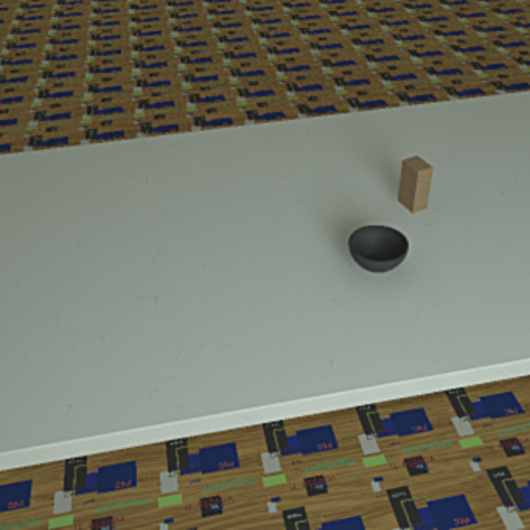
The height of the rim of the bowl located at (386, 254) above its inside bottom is 1.3 inches.
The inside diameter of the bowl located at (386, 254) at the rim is 3.0 inches.
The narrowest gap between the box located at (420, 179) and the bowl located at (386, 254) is 3.7 inches.
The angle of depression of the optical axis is 40°.
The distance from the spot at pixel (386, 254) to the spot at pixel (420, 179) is 5.1 inches.
